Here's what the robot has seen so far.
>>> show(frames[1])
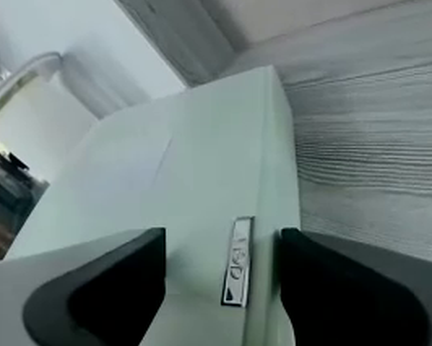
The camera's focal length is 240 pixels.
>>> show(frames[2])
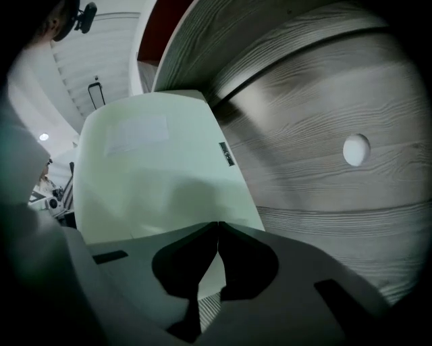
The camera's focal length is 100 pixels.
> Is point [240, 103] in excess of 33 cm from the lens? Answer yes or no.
No.
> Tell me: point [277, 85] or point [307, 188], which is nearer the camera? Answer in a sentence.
Depth-wise, of point [277, 85] and point [307, 188], the nearer is point [277, 85].
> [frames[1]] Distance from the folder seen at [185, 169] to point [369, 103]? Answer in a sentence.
Taking depth into account, point [369, 103] and the folder seen at [185, 169] are 15.4 cm apart.
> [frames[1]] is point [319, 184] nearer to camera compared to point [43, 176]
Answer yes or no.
Yes.
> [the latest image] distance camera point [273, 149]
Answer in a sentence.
Point [273, 149] lies at roughly 17.5 cm from the camera.
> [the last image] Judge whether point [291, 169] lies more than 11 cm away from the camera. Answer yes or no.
Yes.
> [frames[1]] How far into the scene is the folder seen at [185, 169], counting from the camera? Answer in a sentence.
Relative to the camera, the folder seen at [185, 169] sits at a depth of 15.5 cm.
